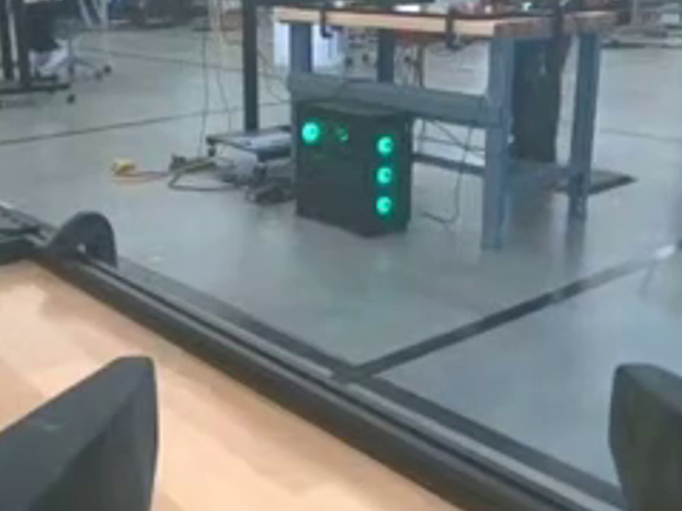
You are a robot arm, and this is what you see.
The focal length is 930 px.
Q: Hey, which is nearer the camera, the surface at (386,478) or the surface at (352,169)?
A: Closer: the surface at (386,478)
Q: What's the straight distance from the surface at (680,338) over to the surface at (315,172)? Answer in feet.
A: About 4.5 feet apart.
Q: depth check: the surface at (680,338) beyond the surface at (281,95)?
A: No
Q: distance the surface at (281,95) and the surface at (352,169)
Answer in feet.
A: The distance is about 3.3 feet.
